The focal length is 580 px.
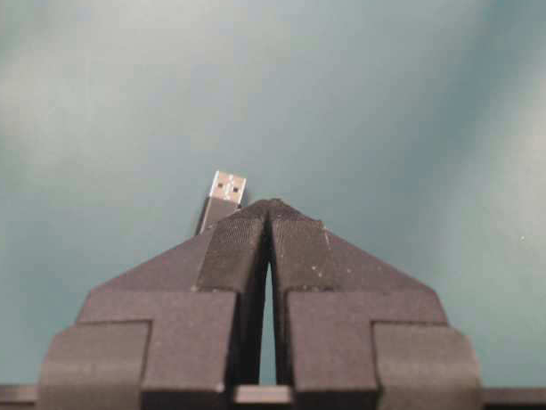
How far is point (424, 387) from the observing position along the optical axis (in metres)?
0.07

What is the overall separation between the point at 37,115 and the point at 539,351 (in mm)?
218

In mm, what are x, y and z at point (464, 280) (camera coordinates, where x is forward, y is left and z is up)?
(222, -73, -29)

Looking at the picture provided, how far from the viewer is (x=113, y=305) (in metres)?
0.08

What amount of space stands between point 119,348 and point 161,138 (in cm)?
17.8

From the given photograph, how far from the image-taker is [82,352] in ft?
0.23

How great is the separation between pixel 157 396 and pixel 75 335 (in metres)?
0.01

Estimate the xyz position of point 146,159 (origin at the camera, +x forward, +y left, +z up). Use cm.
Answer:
(23.5, 5.1, 1.8)

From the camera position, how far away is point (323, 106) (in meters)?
0.26

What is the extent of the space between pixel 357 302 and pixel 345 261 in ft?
0.05

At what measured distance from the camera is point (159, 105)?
250 mm

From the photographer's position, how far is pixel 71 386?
0.220 feet

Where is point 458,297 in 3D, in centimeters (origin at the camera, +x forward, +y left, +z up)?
(21.7, -7.0, -3.5)

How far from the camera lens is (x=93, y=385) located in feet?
0.22

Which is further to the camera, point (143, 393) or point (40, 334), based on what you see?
point (40, 334)

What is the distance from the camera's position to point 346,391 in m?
0.07

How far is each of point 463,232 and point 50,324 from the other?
0.16 metres

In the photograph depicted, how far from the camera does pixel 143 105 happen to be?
0.25m

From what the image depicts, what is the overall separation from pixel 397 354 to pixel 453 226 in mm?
171
